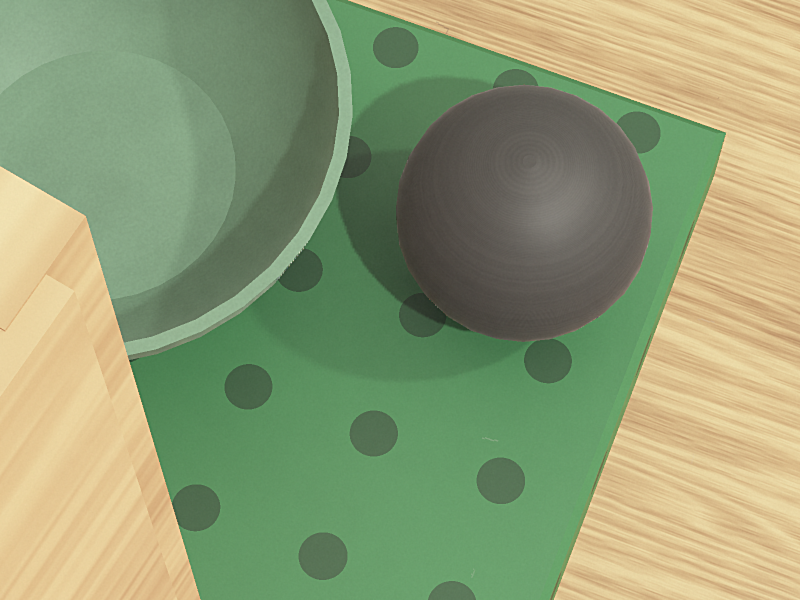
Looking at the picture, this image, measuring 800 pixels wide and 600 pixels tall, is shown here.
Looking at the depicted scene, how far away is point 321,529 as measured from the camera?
0.576m

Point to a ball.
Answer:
(524,213)

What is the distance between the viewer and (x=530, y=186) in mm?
544

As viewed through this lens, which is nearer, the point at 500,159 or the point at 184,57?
the point at 500,159

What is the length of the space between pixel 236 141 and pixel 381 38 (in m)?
0.045

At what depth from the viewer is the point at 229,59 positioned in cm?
60.5

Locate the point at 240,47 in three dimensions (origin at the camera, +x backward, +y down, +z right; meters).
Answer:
(-0.602, -0.059, -0.037)

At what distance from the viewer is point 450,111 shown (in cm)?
56.5

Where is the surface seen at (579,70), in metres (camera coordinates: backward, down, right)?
(-1.376, -0.122, 0.096)

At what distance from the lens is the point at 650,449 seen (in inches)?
51.21

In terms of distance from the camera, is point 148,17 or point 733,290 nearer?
point 148,17

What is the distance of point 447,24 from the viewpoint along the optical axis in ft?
4.546

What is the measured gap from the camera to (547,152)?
0.546m

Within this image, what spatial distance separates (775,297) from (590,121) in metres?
0.790

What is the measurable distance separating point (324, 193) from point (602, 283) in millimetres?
63

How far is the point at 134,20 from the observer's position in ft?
2.002

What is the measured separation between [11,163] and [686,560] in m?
0.734

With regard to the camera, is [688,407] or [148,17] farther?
[688,407]
